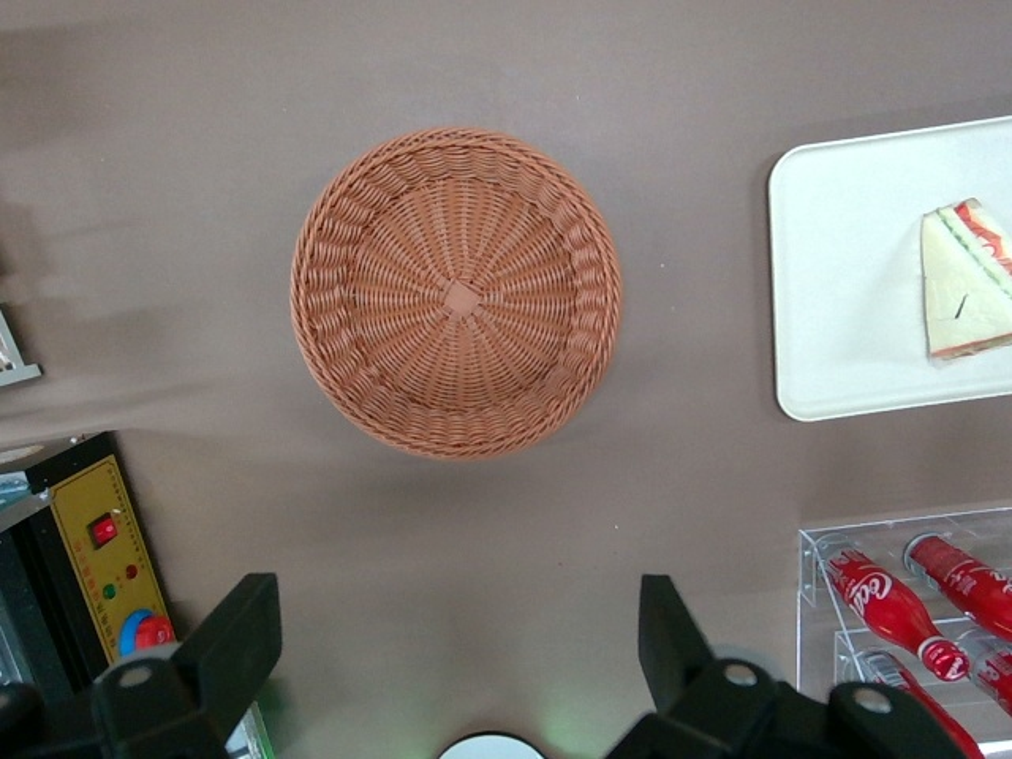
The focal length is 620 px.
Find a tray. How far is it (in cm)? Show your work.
Pixel: (848, 198)
Opposite edges: (889, 134), (899, 408)
Size in pixels = √((899 − 889)² + (408 − 134)²) = 274 px
True size ≈ 26.6 cm
Depth = focal length × true size / size in pixels = 620 × 26.6 / 274 = 60.2 cm
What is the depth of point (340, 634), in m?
0.682
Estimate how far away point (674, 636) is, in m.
0.118
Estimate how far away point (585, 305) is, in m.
0.572
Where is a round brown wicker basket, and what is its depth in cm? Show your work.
Pixel: (459, 285)
Opposite edges: (291, 293), (620, 293)
Size in pixels = 620 − 291 = 329 px
True size ≈ 29.0 cm
Depth = focal length × true size / size in pixels = 620 × 29.0 / 329 = 54.7 cm
